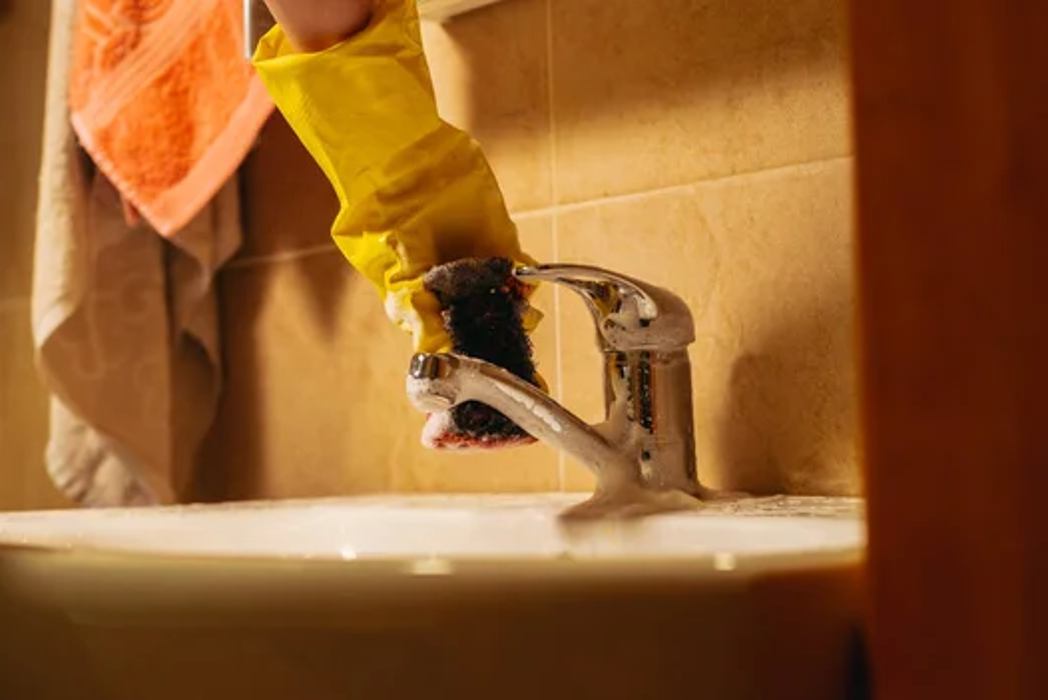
Which object lies further away from the lens, the dark cleaning sponge or the surface at <803, 635>?
The dark cleaning sponge
Between the faucet spout and the surface at <863, 36>, what's closest to the camera?
The surface at <863, 36>
Estimate how far from the lens the chrome faucet is.
1070 mm
Work out which of the surface at <682, 150> and the surface at <86, 477> is closer to the camera.
The surface at <682, 150>
How far is the chrome faucet at pixel <630, 385> away from the surface at <682, 150>?
151 mm
